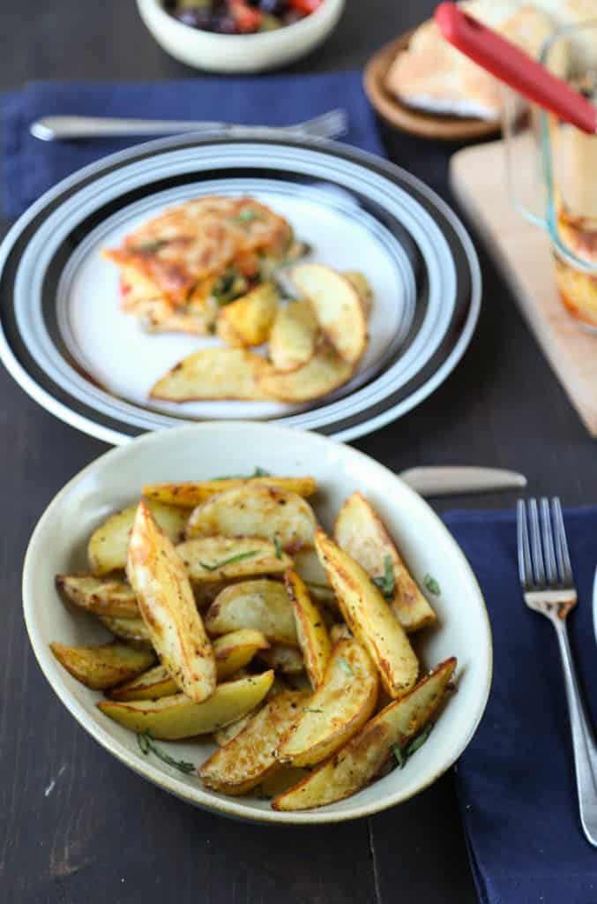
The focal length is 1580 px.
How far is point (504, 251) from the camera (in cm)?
94.3
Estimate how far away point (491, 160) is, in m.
0.99
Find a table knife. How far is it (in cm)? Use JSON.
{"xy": [460, 480], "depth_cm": 80.9}
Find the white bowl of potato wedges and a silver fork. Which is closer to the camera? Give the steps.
White bowl of potato wedges: at (261, 621), depth ~ 66.5 cm
Silver fork: at (175, 126), depth ~ 103.0 cm
Comparison: 66.5 < 103.0
Closer: white bowl of potato wedges
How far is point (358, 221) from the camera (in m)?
0.96
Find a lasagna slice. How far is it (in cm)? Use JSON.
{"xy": [198, 260], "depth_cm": 90.6}
